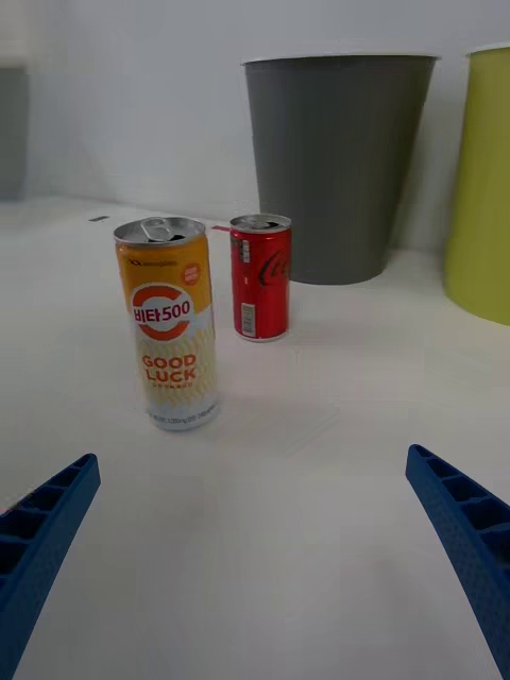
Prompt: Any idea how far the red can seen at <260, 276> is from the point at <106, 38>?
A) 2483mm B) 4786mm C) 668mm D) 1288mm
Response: C

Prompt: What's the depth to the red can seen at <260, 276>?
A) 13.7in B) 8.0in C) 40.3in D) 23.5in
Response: A

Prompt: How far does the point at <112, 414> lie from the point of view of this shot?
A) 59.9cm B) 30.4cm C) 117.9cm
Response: B

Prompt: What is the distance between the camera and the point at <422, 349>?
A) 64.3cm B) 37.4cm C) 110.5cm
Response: B

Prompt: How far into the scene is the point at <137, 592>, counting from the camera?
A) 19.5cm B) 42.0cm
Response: A

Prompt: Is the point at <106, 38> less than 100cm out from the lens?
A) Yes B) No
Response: A

